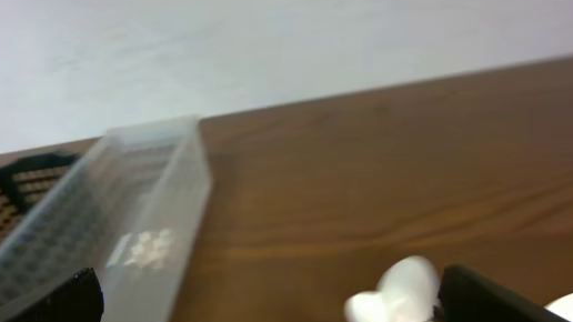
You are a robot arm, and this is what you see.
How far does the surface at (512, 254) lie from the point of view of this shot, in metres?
0.284 metres.
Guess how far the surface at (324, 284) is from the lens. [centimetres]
About 29.1 centimetres from the camera.
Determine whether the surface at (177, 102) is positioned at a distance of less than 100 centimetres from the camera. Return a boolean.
True
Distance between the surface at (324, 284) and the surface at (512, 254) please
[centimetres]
Approximately 14.5 centimetres.
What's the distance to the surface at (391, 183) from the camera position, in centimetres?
Depth: 38.4 centimetres.
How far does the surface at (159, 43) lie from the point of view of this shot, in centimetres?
Roughly 55.9 centimetres from the viewpoint.
